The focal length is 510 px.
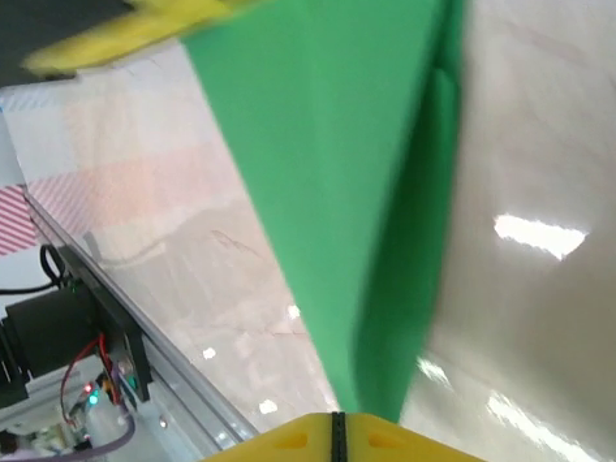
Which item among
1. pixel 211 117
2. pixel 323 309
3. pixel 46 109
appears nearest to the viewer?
pixel 323 309

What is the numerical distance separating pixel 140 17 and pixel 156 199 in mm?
156

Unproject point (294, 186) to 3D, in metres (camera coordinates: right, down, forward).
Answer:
(-0.003, -0.012, 0.138)

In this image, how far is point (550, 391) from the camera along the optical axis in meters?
0.091

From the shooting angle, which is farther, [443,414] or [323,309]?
[323,309]

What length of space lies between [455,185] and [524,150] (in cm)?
1.6

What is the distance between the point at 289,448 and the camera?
0.075 metres

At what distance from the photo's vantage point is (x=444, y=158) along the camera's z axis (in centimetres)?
9.4

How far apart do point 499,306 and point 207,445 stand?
0.255 meters

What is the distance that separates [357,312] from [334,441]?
0.048 meters

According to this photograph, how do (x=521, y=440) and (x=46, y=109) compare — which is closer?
(x=521, y=440)

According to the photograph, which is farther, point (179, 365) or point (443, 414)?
point (179, 365)

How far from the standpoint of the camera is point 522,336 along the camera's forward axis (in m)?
0.092

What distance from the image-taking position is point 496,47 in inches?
3.17

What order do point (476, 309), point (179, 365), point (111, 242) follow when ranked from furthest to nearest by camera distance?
1. point (111, 242)
2. point (179, 365)
3. point (476, 309)

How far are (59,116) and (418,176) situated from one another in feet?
1.059

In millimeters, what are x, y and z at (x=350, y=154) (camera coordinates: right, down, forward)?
(10, -17, 114)

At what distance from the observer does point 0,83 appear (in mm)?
97

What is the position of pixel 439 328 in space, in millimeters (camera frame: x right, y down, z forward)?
(29, 21, 110)

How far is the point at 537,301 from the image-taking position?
0.088 m

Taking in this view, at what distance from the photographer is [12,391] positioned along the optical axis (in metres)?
0.363

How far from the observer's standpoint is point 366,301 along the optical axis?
0.117 m

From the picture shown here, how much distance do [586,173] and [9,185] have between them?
71.8 centimetres
